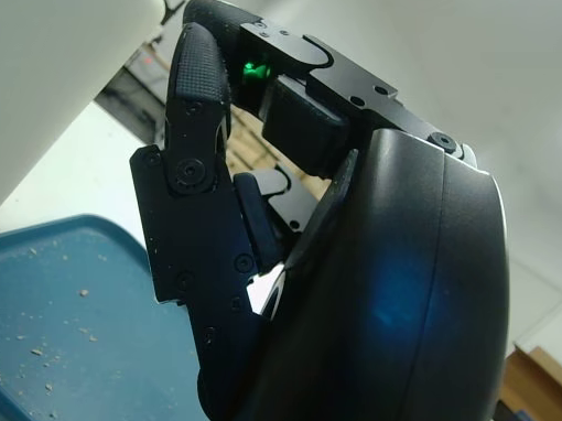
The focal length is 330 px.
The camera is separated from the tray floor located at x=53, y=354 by 17 cm.
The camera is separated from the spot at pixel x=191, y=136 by 8 cm.
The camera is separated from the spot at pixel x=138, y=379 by 20 cm.
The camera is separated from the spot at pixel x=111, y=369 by 19 cm.
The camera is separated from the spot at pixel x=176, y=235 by 8 cm.
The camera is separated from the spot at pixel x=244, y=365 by 7 cm.
